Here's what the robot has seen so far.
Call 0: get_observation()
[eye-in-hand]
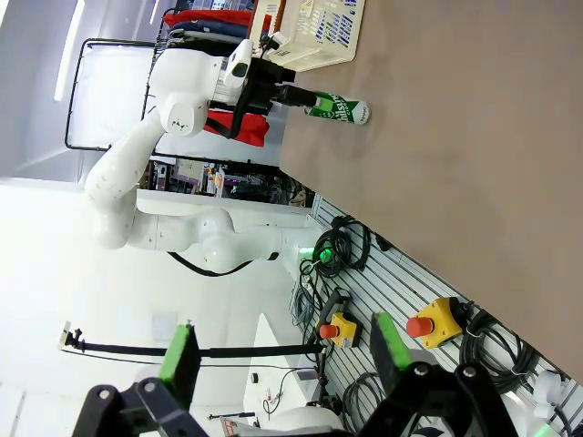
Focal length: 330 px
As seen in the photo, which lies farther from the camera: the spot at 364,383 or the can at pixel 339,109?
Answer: The spot at 364,383
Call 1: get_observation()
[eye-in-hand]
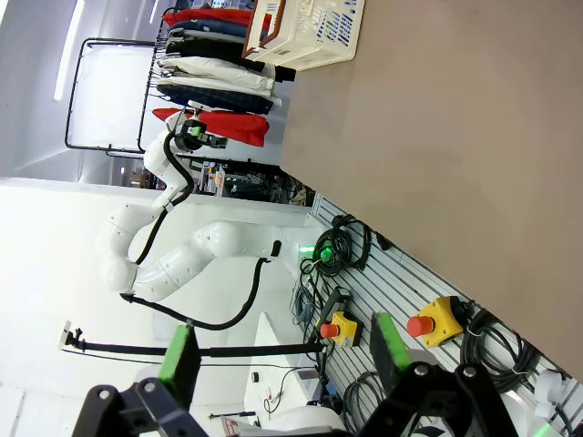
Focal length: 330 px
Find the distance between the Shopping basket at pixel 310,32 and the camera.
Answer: ~0.66 m
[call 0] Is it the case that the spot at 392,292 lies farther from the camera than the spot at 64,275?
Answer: No
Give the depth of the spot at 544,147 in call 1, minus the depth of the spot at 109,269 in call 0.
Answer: -1.54 m
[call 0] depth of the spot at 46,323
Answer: ~1.72 m
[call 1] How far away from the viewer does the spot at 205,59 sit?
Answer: ~1.78 m
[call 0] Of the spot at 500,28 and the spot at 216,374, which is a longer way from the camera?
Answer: The spot at 216,374
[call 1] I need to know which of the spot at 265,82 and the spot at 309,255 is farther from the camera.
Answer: The spot at 265,82
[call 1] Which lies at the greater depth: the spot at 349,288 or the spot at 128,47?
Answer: The spot at 128,47
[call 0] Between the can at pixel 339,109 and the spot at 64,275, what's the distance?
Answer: ~1.98 m
